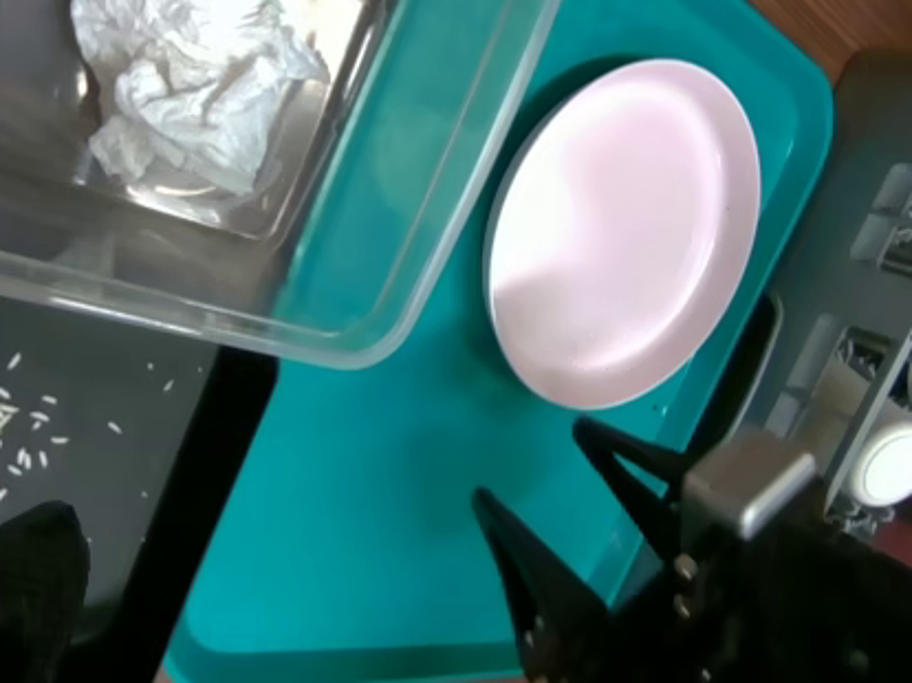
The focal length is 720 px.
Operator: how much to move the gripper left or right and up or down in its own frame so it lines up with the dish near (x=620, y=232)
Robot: 10.3 centimeters right / 7.2 centimeters down
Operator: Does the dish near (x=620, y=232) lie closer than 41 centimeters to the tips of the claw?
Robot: Yes
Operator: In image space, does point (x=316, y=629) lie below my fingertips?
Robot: Yes
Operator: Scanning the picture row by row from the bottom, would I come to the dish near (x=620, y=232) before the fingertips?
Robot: No
